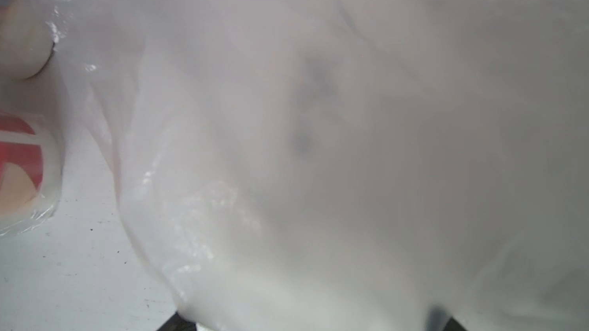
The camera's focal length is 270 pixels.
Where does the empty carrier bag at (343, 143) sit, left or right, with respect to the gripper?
Right.

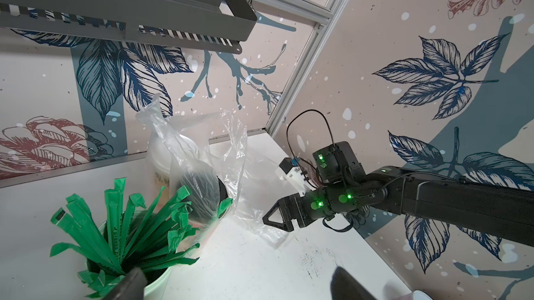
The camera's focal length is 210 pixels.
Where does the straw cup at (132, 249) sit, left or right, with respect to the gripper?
Left.

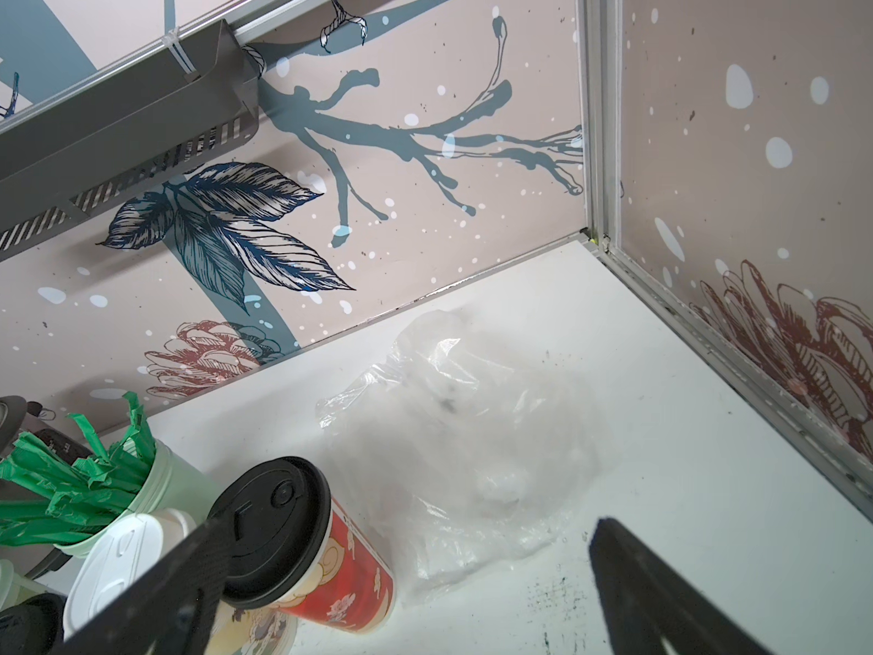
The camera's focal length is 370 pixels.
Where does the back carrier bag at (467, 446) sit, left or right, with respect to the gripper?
Right.

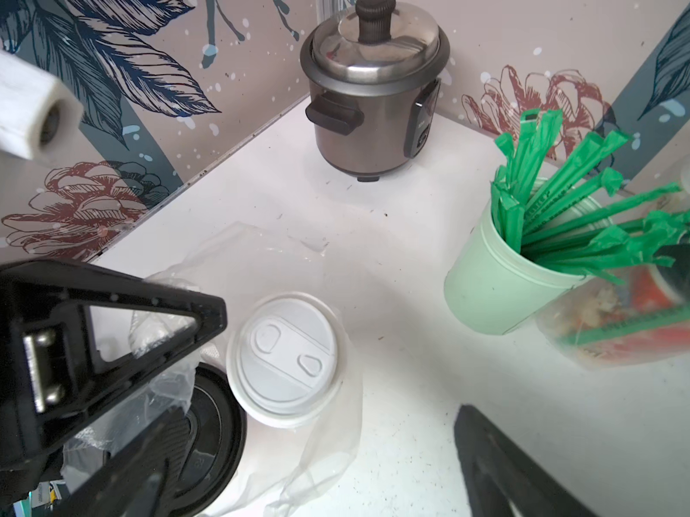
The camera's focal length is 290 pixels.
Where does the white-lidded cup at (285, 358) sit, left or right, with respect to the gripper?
Left.

